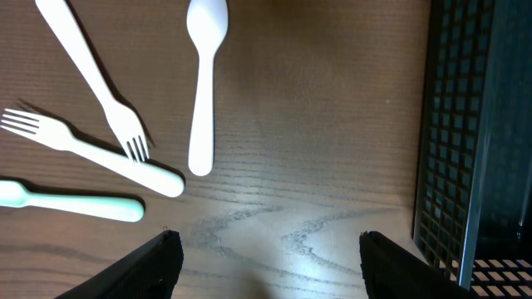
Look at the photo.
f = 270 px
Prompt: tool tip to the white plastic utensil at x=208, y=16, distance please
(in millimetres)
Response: 192 millimetres

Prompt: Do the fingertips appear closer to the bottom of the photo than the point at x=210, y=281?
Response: no

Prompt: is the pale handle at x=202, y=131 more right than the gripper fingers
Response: no

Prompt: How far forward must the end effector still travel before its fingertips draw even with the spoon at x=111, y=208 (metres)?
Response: 0.129 metres

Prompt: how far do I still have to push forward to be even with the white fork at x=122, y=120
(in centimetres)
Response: 15.1 centimetres

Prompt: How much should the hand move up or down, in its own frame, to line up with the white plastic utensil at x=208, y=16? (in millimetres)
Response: up: 74 millimetres

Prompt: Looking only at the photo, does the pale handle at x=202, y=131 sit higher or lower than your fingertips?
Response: higher

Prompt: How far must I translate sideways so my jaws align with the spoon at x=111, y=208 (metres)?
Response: left: 0.145 metres

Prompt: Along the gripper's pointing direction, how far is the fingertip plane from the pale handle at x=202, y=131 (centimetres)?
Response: 15.1 centimetres

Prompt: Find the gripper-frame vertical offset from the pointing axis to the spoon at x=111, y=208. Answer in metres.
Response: down: 0.086 metres

